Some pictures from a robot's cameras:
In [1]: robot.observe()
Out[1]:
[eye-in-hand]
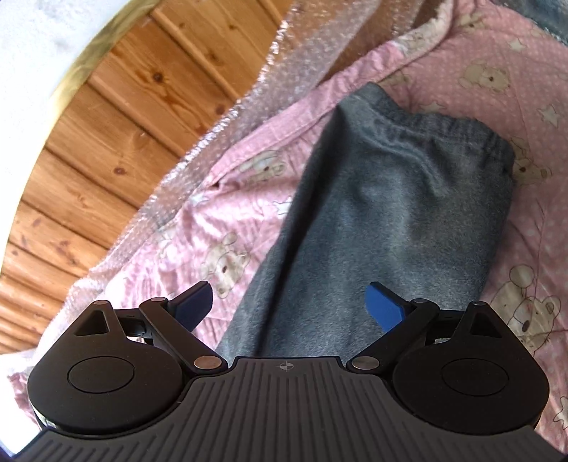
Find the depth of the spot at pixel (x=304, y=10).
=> 20.8 centimetres
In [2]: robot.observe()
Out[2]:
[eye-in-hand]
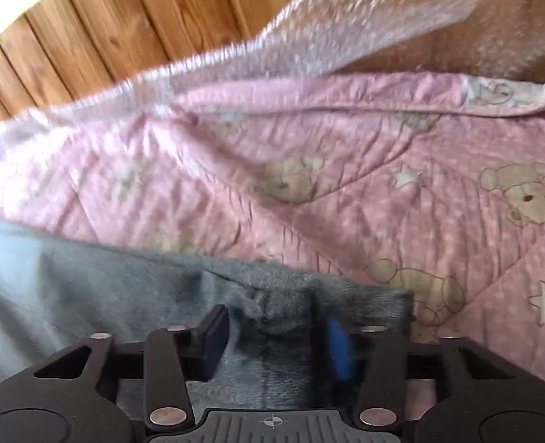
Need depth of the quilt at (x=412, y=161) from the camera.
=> 23.8 centimetres
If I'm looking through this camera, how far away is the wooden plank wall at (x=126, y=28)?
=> 33.5 centimetres
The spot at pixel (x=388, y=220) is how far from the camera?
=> 21.0 centimetres
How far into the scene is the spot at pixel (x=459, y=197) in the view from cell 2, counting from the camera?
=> 20.6 centimetres
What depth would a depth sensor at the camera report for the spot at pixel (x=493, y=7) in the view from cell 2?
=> 20.8 centimetres
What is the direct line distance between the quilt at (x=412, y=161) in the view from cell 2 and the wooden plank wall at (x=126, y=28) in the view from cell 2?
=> 32.6 centimetres
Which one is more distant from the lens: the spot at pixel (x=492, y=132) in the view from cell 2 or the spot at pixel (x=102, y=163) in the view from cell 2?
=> the spot at pixel (x=102, y=163) in the view from cell 2
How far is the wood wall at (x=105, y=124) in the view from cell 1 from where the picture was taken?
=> 22.2 centimetres
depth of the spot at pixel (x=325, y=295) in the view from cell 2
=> 14.8 centimetres
